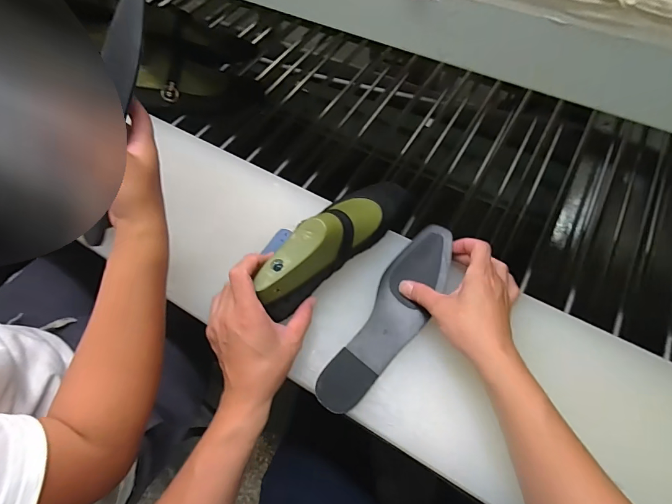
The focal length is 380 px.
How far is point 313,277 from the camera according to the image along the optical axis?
45.4 cm

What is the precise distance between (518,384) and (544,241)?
660 millimetres

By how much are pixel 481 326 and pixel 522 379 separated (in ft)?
0.195

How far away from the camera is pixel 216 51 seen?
90.5 centimetres

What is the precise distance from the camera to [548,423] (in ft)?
1.083

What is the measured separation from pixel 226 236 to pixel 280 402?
0.642m

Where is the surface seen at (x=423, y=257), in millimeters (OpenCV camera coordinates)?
(115, 8, 495)

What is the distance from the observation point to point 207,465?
364mm

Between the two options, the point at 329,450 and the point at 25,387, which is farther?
the point at 329,450

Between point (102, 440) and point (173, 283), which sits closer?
point (102, 440)

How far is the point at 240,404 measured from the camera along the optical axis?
1.259ft

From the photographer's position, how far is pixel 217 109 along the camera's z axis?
2.904ft

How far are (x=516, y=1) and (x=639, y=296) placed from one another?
73.4 centimetres

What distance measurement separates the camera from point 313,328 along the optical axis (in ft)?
1.535

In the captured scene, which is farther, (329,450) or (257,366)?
(329,450)

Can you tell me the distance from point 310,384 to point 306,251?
152 mm

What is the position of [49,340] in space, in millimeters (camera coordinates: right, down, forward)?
(-392, 122, 524)

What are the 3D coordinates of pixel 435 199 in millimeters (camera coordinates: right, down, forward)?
(275, -144, 1048)

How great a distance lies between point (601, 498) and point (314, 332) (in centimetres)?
30.5

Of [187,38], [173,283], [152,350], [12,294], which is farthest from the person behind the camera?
[187,38]

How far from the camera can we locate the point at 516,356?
0.376 metres

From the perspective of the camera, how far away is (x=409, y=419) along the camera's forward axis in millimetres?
417

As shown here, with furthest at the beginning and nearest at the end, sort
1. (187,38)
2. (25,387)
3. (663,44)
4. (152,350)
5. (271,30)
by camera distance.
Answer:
(271,30) → (187,38) → (25,387) → (152,350) → (663,44)
